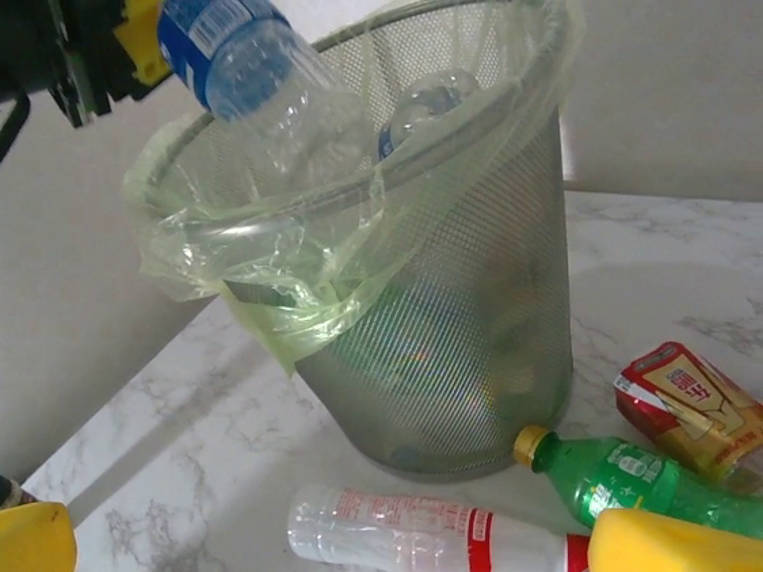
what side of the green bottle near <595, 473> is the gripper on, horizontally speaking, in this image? left
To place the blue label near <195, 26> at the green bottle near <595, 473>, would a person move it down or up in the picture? down
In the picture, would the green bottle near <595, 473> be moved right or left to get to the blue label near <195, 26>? left
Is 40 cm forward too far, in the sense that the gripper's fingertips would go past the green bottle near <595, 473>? Yes
